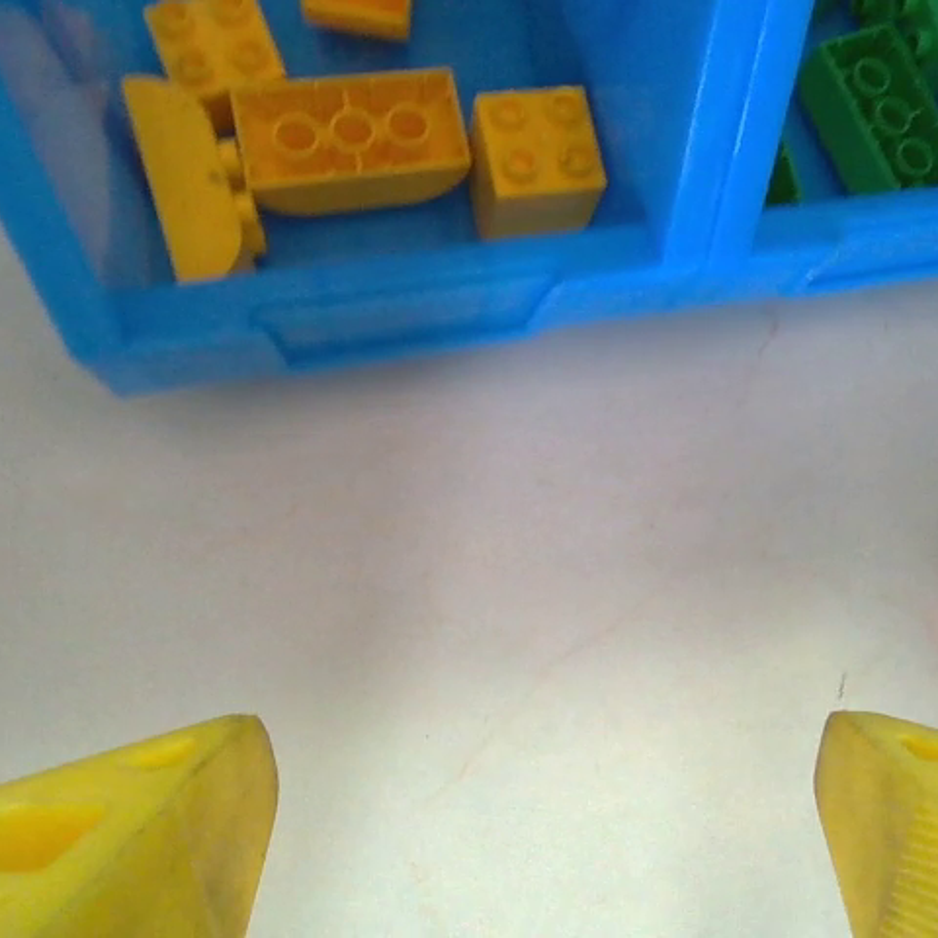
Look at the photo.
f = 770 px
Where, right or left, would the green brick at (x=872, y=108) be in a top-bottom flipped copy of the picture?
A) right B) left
A
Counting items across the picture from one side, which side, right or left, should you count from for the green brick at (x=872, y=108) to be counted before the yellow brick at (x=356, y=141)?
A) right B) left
A
